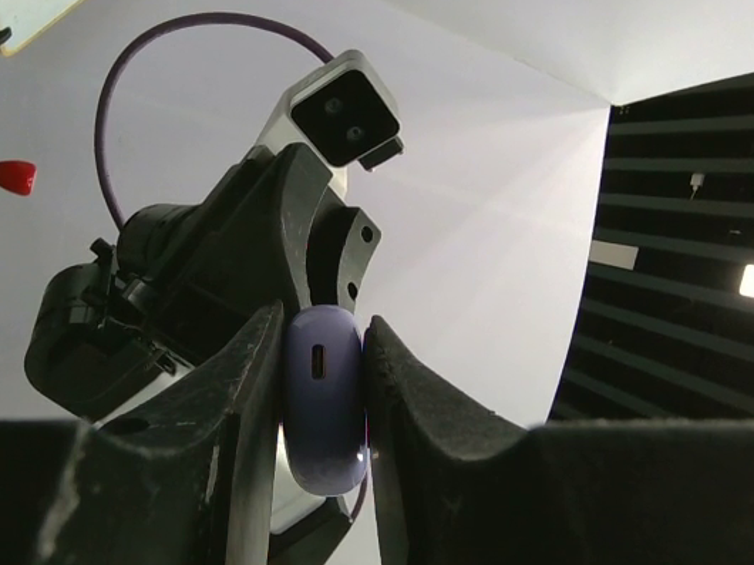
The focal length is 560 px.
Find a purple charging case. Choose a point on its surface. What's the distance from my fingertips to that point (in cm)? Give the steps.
Where the fingertips would meet: at (321, 317), depth ≈ 14.9 cm
Purple charging case: at (325, 421), depth ≈ 12.4 cm
Ahead = object depth - fingertip depth = 12.4 - 14.9 = -2.5 cm
Right of the fingertips ≈ 0.1 cm
Down from the fingertips ≈ 2.0 cm
Straight-line distance = √(ahead² + right² + down²) = √((-2.5)² + 0.1² + 2.0²) = 3.2 cm
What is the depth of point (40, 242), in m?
0.677
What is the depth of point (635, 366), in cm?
204.6
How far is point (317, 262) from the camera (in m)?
0.239
